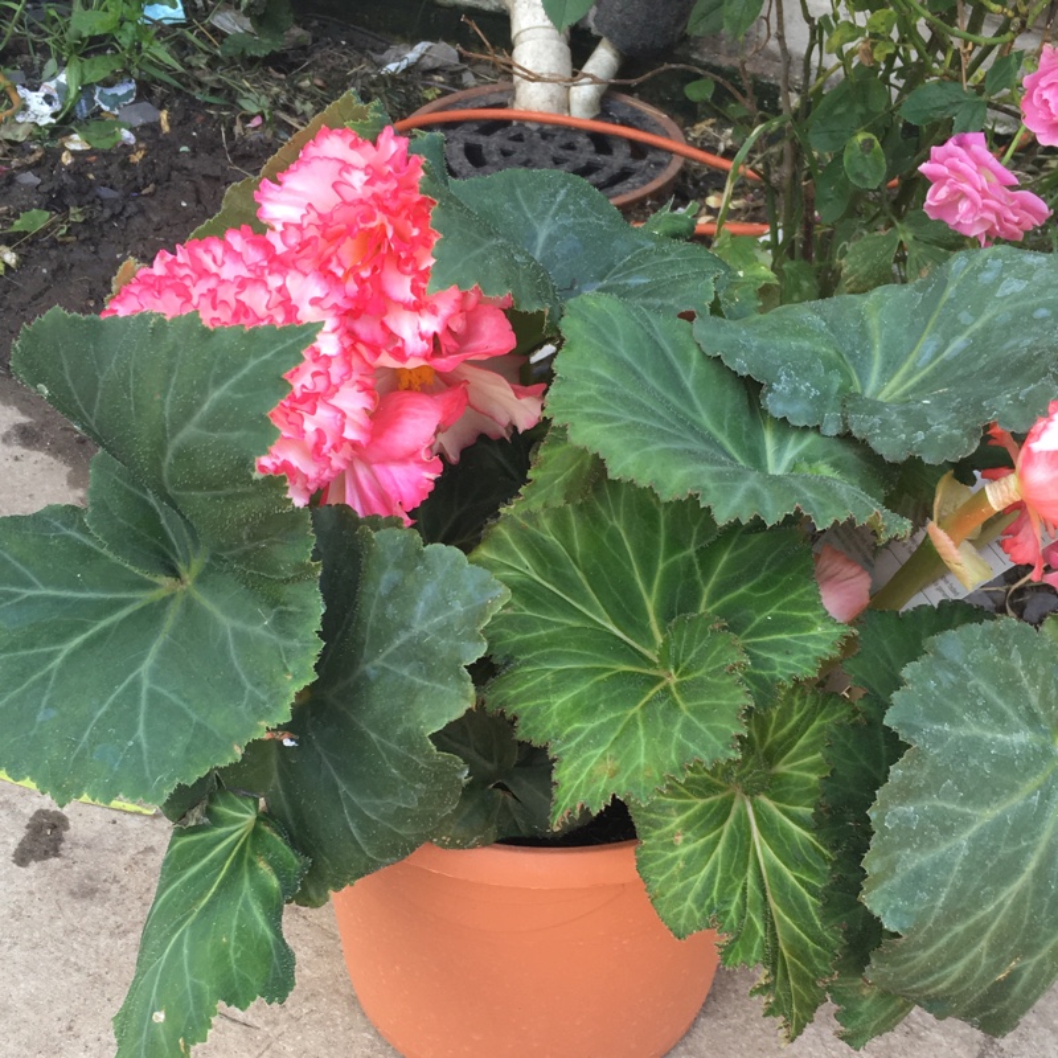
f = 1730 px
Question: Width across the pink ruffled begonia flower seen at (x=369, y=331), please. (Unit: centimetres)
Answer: About 15.4 cm across.

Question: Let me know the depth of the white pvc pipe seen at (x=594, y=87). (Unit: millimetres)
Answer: Roughly 1844 mm.

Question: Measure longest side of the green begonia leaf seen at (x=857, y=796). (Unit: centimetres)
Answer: Approximately 20.6 cm.

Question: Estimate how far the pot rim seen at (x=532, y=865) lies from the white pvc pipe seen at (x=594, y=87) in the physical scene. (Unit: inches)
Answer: Straight line: 45.7 in.

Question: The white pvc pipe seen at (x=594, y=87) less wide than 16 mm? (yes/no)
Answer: No.

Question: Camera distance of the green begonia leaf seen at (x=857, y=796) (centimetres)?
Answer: Depth: 83.0 cm.

